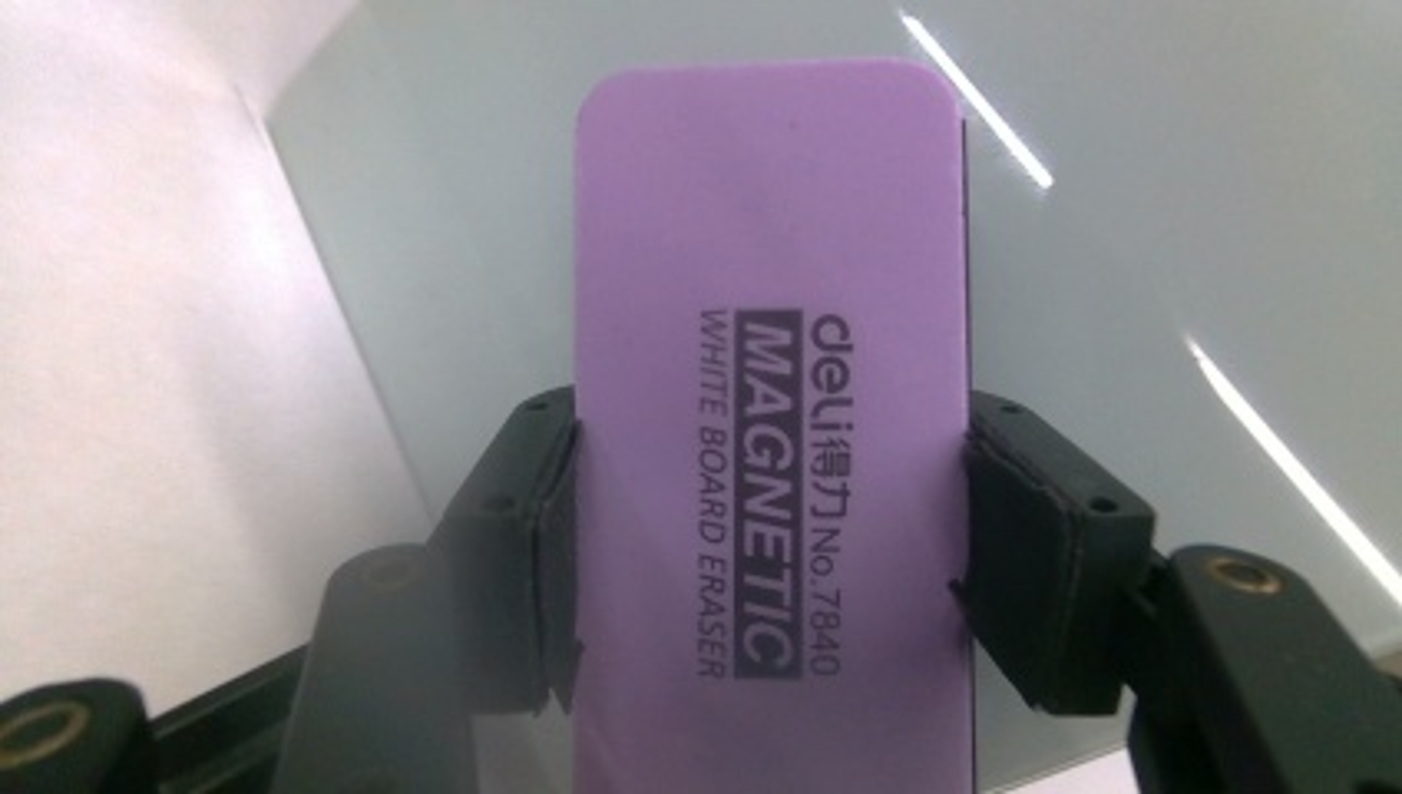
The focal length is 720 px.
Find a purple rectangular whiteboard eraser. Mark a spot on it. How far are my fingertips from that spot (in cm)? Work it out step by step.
Where the fingertips would meet: pixel (756, 451), depth ≈ 11.2 cm
Purple rectangular whiteboard eraser: pixel (772, 355), depth ≈ 7.9 cm
Ahead = object depth − fingertip depth = 7.9 − 11.2 = -3.3 cm
Right of the fingertips ≈ -0.1 cm
Down from the fingertips ≈ -1.3 cm
Straight-line distance = √(ahead² + right² + down²) = √((-3.3)² + (-0.1)² + (-1.3)²) = 3.5 cm
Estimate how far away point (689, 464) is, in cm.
7.9
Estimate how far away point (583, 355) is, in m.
0.081
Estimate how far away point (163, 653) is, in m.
0.122
